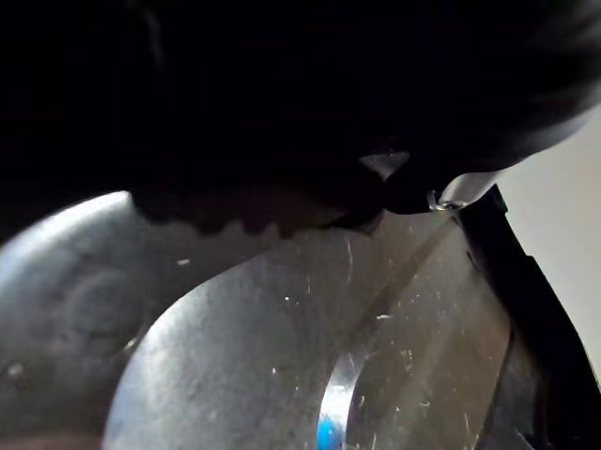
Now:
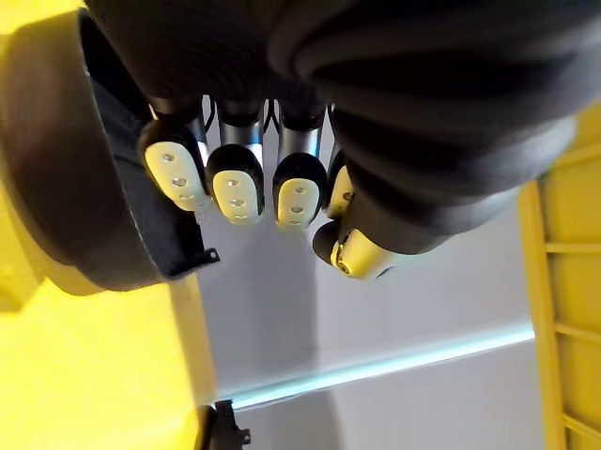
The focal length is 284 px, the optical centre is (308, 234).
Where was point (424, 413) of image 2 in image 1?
out of view
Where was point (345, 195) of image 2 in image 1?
moved
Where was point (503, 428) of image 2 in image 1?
out of view
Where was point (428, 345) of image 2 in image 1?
out of view
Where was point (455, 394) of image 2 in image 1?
out of view
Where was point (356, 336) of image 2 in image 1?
out of view
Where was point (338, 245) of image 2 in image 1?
on the gripper
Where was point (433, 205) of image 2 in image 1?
on the gripper
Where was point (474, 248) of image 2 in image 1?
out of view
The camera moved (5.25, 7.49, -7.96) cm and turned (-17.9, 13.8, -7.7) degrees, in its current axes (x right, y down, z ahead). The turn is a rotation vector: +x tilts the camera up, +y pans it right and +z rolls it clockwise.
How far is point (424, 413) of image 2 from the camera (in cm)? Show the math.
Same point in image 1: out of view, so can't triangulate
Estimated depth ~ 88.3 cm
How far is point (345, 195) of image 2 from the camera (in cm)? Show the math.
Same point in image 1: it moved, so can't triangulate
Estimated depth ~ 9.9 cm
